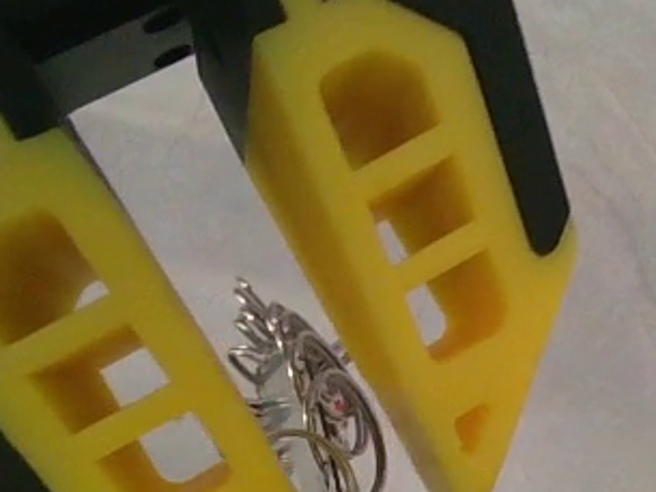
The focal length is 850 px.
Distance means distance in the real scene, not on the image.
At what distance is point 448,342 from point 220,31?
0.043m

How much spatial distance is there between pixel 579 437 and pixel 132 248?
1.132 ft

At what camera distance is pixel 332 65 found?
0.277 feet

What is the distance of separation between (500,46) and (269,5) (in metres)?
0.024

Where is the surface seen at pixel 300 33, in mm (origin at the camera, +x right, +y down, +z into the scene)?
(-2, -20, 83)

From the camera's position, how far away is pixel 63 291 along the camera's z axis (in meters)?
0.092

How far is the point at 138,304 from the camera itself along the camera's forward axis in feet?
0.275

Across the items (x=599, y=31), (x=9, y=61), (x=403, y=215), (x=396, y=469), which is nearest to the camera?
(x=9, y=61)

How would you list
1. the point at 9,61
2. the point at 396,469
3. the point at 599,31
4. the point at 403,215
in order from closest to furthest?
the point at 9,61 → the point at 403,215 → the point at 396,469 → the point at 599,31

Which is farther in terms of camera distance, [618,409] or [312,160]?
[618,409]

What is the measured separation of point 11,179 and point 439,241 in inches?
1.67

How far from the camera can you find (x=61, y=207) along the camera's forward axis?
0.262 feet

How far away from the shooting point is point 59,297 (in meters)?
0.092

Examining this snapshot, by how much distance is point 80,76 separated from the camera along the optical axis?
0.401 ft

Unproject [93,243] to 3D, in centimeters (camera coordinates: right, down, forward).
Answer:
(-2.1, 0.0, 8.1)

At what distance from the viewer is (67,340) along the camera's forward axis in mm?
82

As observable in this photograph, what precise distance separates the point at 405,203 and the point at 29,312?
42 mm

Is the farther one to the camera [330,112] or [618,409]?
[618,409]

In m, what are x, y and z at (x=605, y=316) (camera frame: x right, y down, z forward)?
(0.140, 0.035, 0.415)

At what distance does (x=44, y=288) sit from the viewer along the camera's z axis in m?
0.089

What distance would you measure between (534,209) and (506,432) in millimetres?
27

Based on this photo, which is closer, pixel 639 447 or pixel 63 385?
pixel 63 385

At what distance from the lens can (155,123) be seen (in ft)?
1.511
